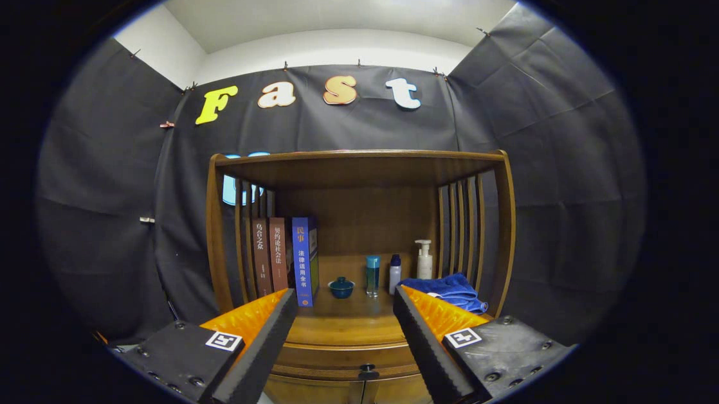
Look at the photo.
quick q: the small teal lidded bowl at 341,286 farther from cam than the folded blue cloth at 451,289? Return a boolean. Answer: true
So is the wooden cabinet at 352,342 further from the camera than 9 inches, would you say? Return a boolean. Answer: true
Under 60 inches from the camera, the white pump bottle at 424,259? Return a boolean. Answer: true
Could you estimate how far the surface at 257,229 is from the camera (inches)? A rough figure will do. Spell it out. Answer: nineteen inches
